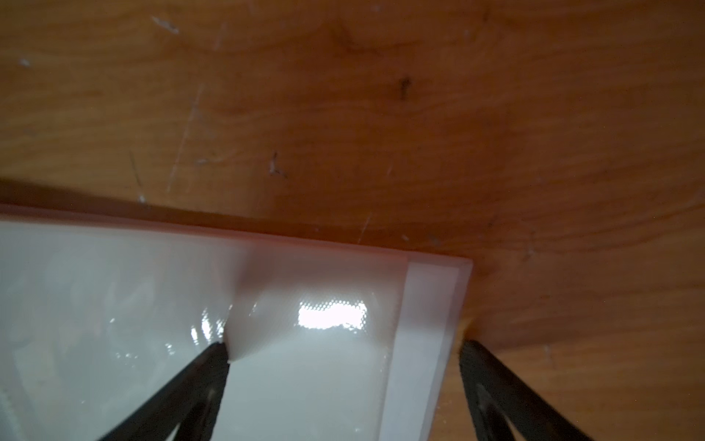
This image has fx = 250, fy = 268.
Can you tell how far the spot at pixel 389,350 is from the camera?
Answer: Its depth is about 0.100 m.
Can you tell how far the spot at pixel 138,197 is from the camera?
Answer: Its depth is about 0.092 m.
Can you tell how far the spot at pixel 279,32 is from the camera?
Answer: Its depth is about 0.074 m.
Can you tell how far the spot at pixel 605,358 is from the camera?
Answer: Its depth is about 0.096 m.
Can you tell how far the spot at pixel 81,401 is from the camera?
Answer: Its depth is about 0.119 m.
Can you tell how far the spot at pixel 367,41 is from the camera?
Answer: Its depth is about 0.073 m.
